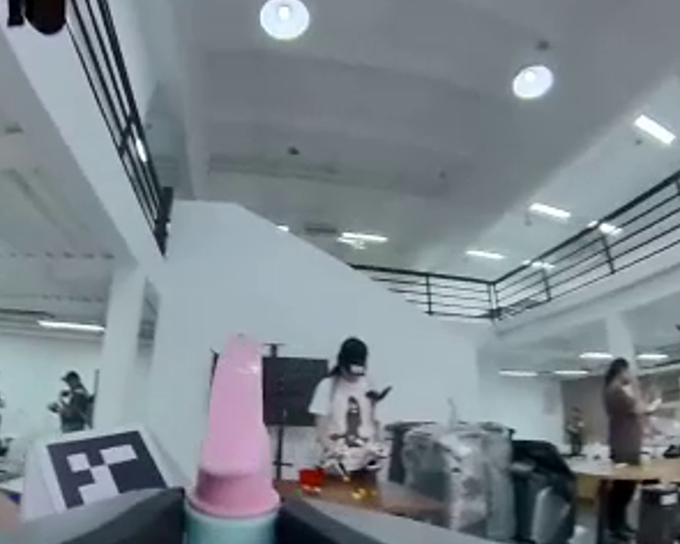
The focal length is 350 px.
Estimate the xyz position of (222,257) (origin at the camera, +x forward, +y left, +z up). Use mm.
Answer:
(3409, 1178, 174)

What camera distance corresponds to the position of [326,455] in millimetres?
1738

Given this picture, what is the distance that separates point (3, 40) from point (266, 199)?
5039 mm

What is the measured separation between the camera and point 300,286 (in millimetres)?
3535

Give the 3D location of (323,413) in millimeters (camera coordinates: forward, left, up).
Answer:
(1865, 66, -791)

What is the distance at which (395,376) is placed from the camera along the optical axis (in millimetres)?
3641

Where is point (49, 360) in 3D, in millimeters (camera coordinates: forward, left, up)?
(4050, 4467, -1295)

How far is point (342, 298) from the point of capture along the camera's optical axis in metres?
3.658

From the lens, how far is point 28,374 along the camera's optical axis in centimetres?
383.9

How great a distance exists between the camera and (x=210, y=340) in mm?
3097

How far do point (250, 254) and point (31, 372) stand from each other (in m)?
4.200

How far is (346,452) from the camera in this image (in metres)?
1.707

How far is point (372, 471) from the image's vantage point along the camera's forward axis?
1.728 meters

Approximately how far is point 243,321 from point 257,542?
130.44 inches

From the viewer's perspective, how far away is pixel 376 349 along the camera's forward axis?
3646 mm
